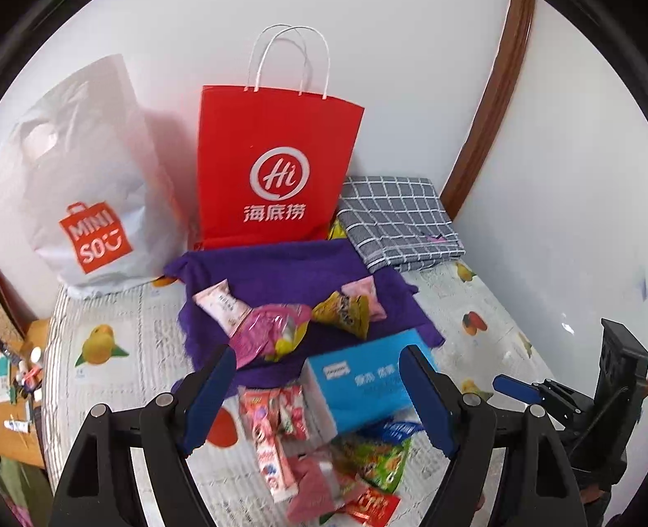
depth to the red paper bag seen at (277, 168) = 33 centimeters
the purple cloth seen at (289, 267) distance to camera = 42 centimeters
the pink snack packet seen at (221, 306) depth estimate = 31 centimeters
closer: the green packet seen at (376, 457) or the folded grey checked cloth seen at (399, 221) = the green packet
camera depth of the bed seen at (128, 324) = 27 centimeters
farther one between the crumpled magenta packet seen at (265, 333) and the yellow-green packet seen at (343, 314) = the yellow-green packet
